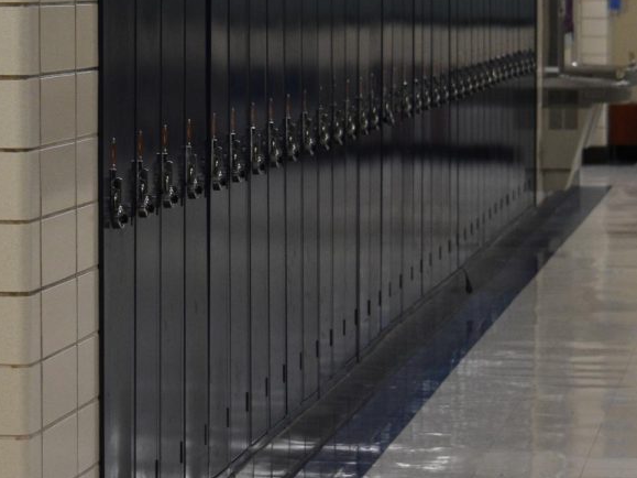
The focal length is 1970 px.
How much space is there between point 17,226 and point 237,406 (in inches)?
74.2

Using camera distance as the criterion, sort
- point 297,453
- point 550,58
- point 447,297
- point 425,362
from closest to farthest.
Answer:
1. point 297,453
2. point 425,362
3. point 447,297
4. point 550,58

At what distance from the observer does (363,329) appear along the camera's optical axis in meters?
7.54

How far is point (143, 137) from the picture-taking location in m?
4.73

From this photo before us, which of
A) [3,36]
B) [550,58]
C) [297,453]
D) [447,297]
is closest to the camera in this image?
[3,36]

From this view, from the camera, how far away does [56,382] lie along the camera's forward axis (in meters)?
4.10

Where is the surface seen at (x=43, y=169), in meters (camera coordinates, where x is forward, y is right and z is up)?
(3.98, -0.56, 0.14)

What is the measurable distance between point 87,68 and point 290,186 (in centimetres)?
201

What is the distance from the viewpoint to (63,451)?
13.6 feet

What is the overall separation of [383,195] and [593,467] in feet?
6.40

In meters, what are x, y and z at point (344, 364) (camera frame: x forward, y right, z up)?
(7.21, 0.10, -0.46)

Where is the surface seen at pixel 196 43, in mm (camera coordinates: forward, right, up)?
(5194, -323, 516)

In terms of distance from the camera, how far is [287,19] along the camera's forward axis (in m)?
6.12

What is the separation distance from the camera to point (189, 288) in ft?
16.9

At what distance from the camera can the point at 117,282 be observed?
454 cm

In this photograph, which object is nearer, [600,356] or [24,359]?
[24,359]

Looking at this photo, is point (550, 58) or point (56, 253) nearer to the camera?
point (56, 253)

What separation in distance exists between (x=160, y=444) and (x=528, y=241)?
291 inches

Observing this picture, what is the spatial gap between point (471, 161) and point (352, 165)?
3346 millimetres

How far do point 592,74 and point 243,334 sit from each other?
9521mm

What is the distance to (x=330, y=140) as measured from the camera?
6755 millimetres

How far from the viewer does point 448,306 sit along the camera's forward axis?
9404 millimetres

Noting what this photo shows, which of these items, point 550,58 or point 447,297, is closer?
point 447,297
